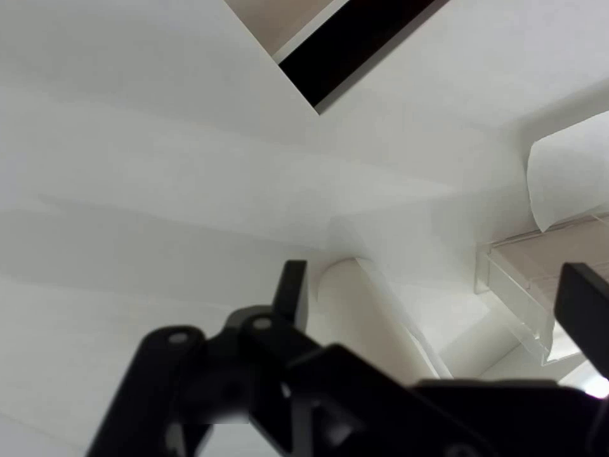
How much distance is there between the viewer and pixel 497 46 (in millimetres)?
598

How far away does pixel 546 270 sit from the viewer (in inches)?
26.09

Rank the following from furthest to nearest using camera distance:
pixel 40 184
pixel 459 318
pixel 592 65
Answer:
pixel 459 318 > pixel 592 65 > pixel 40 184

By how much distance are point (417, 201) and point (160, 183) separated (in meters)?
0.354

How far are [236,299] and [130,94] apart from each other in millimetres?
298

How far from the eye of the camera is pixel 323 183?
634 millimetres

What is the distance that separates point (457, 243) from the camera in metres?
0.722

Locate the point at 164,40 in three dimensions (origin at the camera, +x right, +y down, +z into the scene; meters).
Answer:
(-0.152, -0.206, 0.528)

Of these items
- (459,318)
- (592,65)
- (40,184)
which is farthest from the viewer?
(459,318)

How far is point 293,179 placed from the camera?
0.627 meters

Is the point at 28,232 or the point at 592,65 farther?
the point at 592,65

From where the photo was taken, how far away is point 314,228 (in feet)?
2.160

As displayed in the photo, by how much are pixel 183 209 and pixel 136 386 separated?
53.1 cm

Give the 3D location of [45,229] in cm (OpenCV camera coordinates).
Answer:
(-29.8, 0.1, 56.8)

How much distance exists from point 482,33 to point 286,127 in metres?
0.282

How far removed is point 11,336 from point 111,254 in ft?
0.546

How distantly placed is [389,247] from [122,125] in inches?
15.50

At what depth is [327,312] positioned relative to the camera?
0.649 m

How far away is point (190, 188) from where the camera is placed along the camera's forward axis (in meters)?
0.604

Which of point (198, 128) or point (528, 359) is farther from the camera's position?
point (528, 359)

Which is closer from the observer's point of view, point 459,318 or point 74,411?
point 74,411

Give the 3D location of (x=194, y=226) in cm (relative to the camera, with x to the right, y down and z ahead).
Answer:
(-14.2, -0.3, 62.0)

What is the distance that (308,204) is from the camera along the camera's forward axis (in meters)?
0.643
